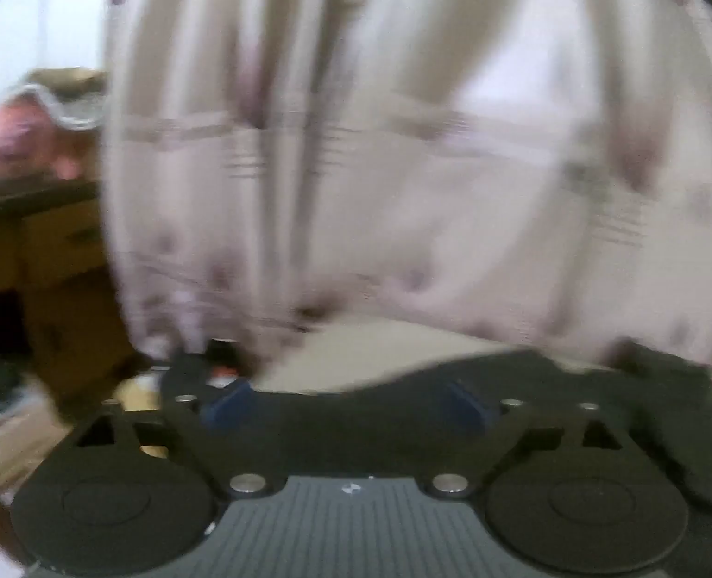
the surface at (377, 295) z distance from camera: 0.56 metres.
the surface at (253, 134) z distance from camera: 0.45 metres.
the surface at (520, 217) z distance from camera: 0.45 metres.
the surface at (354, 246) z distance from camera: 0.50 metres.
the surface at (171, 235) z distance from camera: 0.55 metres.
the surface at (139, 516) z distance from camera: 0.04 metres.
